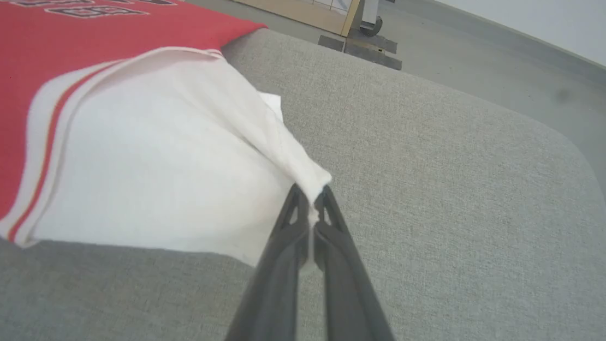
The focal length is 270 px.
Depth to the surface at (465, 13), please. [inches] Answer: 32.7in.
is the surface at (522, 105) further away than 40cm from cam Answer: yes
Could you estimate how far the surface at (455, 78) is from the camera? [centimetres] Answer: Maybe 85.7cm.
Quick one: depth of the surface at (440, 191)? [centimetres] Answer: It's roughly 24.4cm from the lens.
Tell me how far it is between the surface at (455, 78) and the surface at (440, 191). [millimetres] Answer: Estimated: 780mm.
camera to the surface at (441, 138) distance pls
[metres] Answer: The camera is 0.272m from the surface at (441, 138).
